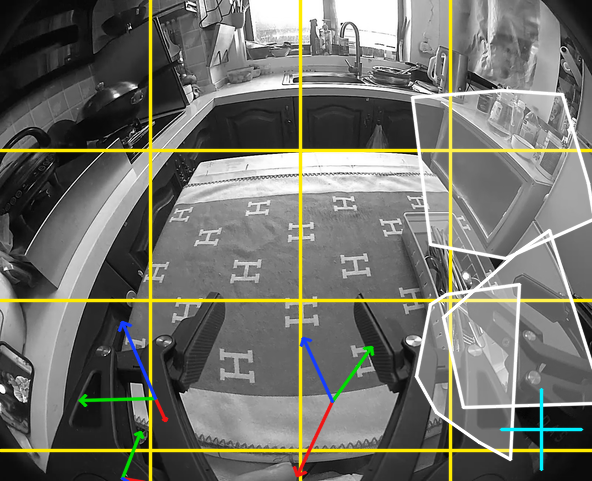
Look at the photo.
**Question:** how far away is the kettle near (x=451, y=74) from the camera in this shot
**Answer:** 0.741 meters

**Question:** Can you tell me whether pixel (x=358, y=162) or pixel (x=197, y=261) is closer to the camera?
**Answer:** Pixel (x=197, y=261)

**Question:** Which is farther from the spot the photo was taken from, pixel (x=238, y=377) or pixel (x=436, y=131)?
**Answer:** Pixel (x=436, y=131)

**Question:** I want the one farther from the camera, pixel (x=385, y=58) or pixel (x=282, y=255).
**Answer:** Pixel (x=385, y=58)

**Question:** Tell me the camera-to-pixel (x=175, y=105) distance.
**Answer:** 0.776 meters

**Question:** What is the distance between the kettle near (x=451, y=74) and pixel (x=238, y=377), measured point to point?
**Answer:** 1.453 meters

